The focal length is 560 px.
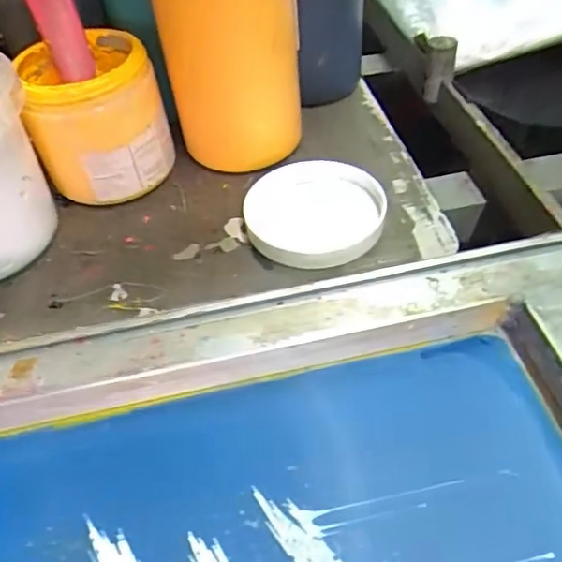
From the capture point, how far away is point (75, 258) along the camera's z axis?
38.1 centimetres

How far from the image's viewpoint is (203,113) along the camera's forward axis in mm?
544

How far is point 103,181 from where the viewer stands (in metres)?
0.40

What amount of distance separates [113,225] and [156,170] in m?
0.05

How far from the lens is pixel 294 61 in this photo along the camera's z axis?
1.595 ft

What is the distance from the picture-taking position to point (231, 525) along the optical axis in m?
0.25

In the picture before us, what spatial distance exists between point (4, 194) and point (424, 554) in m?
0.30

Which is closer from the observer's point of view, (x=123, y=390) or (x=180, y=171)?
(x=123, y=390)

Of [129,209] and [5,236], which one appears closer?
[5,236]

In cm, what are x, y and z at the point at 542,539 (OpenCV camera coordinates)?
(11.0, 10.9, 23.7)

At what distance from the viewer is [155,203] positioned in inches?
16.15

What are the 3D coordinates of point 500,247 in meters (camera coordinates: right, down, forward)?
(0.126, -0.019, 0.323)

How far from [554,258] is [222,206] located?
8.59 inches

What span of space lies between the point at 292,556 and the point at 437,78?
397 mm

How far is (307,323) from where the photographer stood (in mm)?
293

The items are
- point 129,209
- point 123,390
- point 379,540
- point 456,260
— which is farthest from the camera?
point 129,209

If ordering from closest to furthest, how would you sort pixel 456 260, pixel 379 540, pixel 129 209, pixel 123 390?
pixel 379 540, pixel 123 390, pixel 456 260, pixel 129 209

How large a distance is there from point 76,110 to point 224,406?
21.2 cm

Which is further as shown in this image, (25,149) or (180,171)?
(180,171)

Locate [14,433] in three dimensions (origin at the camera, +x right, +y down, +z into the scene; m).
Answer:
(-0.138, 0.079, 0.291)

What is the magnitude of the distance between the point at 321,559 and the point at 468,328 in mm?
143

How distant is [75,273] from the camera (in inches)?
14.67

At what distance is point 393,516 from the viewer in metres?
0.25
